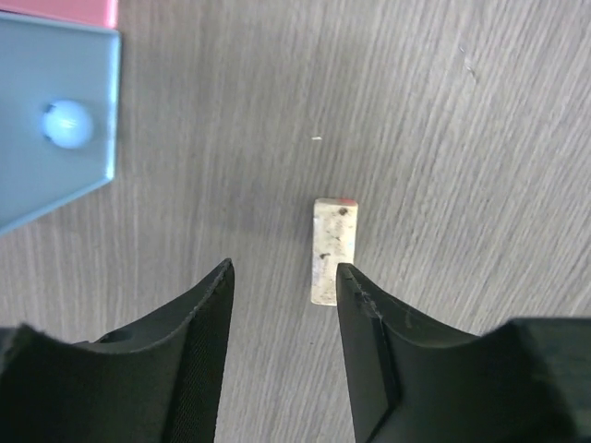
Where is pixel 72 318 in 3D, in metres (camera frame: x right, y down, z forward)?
(-0.144, 0.061, 0.231)

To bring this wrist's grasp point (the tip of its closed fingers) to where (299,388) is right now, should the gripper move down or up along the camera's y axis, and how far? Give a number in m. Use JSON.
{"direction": "down", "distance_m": 0.083}

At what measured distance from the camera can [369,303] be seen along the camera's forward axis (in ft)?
0.325

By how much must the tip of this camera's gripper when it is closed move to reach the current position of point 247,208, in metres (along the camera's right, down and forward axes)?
(-0.021, -0.026, 0.037)

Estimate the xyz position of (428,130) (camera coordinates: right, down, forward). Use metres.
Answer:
(0.059, -0.041, 0.160)

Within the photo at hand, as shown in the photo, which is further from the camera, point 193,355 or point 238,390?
point 238,390

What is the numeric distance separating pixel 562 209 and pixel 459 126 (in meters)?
0.062

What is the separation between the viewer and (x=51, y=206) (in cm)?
15.2

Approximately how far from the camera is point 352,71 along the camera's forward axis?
15.7 centimetres

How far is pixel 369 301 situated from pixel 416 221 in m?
0.087

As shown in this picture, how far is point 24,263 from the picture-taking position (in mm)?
221

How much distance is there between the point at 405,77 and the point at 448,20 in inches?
1.03

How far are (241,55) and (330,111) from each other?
4.7 cm

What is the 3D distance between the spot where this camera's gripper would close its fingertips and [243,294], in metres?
0.066

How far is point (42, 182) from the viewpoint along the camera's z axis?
144 mm

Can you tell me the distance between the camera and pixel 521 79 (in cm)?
14.8

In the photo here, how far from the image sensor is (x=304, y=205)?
0.595 ft

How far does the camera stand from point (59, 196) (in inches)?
6.20

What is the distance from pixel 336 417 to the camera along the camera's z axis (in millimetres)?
227

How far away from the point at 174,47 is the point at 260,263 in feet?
0.371

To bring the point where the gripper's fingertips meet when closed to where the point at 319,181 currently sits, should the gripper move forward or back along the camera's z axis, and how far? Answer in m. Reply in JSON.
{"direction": "forward", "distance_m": 0.027}

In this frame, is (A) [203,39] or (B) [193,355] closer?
(B) [193,355]

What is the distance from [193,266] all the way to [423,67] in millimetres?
152

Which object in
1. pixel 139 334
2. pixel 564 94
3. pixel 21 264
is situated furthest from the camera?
pixel 21 264

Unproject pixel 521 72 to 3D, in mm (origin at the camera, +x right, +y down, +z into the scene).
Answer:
(92, -62, 147)

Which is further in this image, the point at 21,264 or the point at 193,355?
the point at 21,264

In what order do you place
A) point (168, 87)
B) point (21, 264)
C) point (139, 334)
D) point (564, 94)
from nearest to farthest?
point (139, 334) → point (564, 94) → point (168, 87) → point (21, 264)
